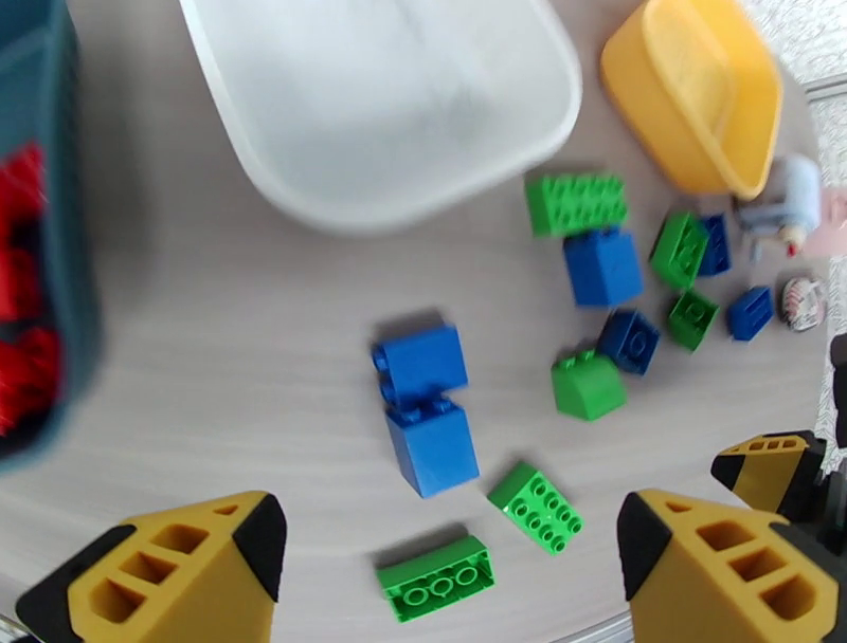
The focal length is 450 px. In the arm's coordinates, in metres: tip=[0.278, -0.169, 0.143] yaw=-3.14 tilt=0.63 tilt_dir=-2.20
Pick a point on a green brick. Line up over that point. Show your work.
Green brick: at (454, 572)
Spot straight below the gripper: (330, 414)
Offset right in the picture ~ 0.061 m
Offset up in the picture ~ -0.096 m
Picture right, in the arm's axes = (cos(yaw), sin(yaw)) = (cos(-3.14), sin(-3.14)) = (-1.000, -0.002)
Picture up, in the arm's axes = (-sin(yaw), cos(yaw)) = (0.002, -1.000)
Move = offset right * picture right + offset up * picture up = 0.061 * (-1.000, -0.002) + (-0.096) * (0.002, -1.000) = (-0.061, 0.096) m
Target = tip + move = (0.278, -0.169) + (-0.061, 0.096) = (0.217, -0.073) m
Distance to move = sqrt((-0.061)**2 + 0.096**2) = 0.114 m
Lined up to begin with (within 0.02 m)? 0.114 >= 0.02, so no
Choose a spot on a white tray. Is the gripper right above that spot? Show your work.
White tray: at (372, 112)
Spot straight below the gripper: (330, 414)
Offset right in the picture ~ 0.016 m
Offset up in the picture ~ 0.156 m
Picture right, in the arm's axes = (cos(yaw), sin(yaw)) = (cos(-3.14), sin(-3.14)) = (-1.000, -0.002)
Picture up, in the arm's axes = (-sin(yaw), cos(yaw)) = (0.002, -1.000)
Move = offset right * picture right + offset up * picture up = 0.016 * (-1.000, -0.002) + 0.156 * (0.002, -1.000) = (-0.016, -0.156) m
Target = tip + move = (0.278, -0.169) + (-0.016, -0.156) = (0.262, -0.325) m
Distance to move = sqrt((-0.016)**2 + (-0.156)**2) = 0.157 m
Lined up (within 0.02 m)? 0.157 >= 0.02, so no
